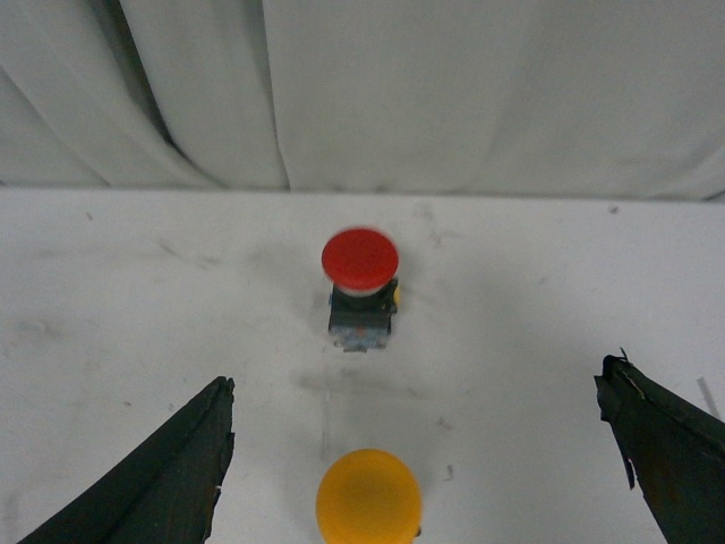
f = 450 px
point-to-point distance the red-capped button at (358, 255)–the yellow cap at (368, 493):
0.108 meters
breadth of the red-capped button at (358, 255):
0.037 meters
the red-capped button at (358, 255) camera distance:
0.224 meters
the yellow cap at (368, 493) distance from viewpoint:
0.162 meters
